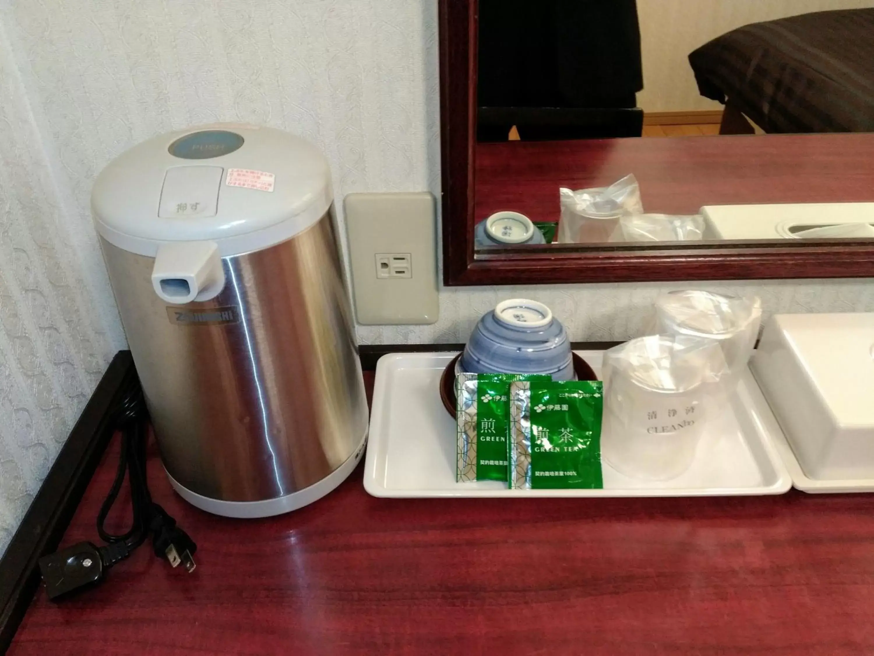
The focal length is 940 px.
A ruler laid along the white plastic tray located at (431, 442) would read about 378 millimeters.
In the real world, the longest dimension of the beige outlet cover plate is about 121 millimeters.
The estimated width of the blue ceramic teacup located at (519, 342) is 88 millimeters.
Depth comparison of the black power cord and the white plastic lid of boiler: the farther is the black power cord.
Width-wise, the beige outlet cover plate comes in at 78 millimeters.
